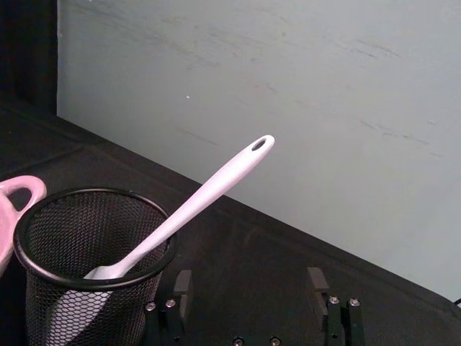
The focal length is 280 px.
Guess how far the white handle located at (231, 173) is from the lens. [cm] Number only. 17.4
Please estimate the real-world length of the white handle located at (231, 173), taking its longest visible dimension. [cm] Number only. 12.1
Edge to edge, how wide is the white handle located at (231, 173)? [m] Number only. 0.011
